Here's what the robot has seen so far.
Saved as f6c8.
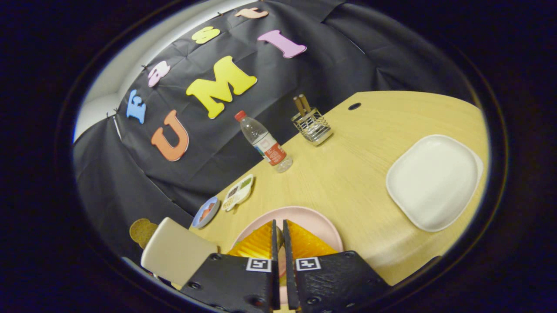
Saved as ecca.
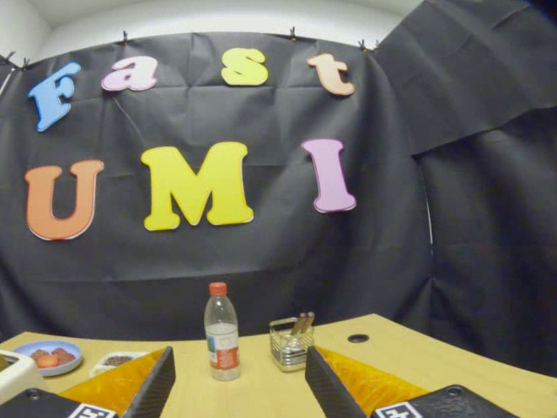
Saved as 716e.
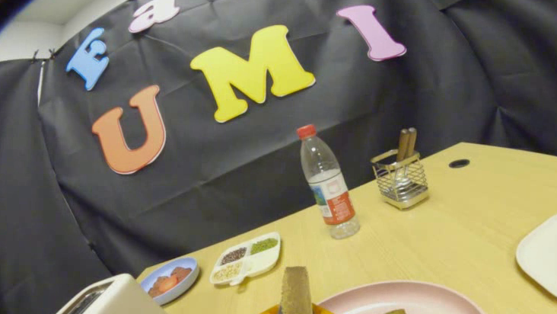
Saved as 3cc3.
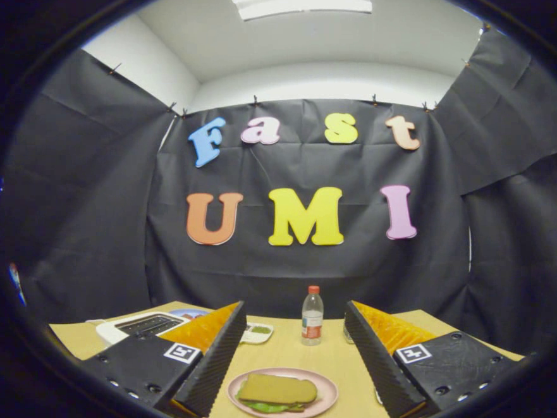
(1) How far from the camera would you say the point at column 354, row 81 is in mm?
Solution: ~1227 mm.
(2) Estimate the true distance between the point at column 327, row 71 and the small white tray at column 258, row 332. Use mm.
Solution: ~2070 mm.
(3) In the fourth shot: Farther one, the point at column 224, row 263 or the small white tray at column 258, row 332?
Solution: The point at column 224, row 263.
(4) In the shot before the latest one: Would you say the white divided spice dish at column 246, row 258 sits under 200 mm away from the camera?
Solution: No.
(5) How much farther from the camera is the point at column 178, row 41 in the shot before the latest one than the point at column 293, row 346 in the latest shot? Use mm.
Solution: 309 mm.
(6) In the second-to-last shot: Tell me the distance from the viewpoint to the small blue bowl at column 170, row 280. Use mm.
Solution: ~462 mm.
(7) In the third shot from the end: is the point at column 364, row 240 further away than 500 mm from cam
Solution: Yes.
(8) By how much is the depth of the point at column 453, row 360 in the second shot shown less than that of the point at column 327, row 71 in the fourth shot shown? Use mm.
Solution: 967 mm.
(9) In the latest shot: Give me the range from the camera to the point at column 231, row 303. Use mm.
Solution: ~891 mm.
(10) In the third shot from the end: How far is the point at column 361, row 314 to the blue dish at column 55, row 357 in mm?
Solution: ~1024 mm.
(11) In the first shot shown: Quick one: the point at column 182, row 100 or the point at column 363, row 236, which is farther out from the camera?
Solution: The point at column 182, row 100.
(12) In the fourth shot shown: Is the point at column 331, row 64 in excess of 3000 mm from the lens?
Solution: No.
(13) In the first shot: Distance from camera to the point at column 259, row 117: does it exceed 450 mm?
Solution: Yes.
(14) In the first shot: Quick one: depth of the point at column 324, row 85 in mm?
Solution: ~680 mm.
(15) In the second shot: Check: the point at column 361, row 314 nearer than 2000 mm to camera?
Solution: Yes.
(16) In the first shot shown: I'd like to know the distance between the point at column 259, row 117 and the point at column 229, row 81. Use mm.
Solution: ~308 mm.
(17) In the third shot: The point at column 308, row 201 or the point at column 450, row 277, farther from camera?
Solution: The point at column 308, row 201.
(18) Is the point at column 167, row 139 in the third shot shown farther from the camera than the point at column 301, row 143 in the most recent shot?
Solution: No.
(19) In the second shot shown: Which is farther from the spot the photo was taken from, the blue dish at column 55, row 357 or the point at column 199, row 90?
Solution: The point at column 199, row 90.
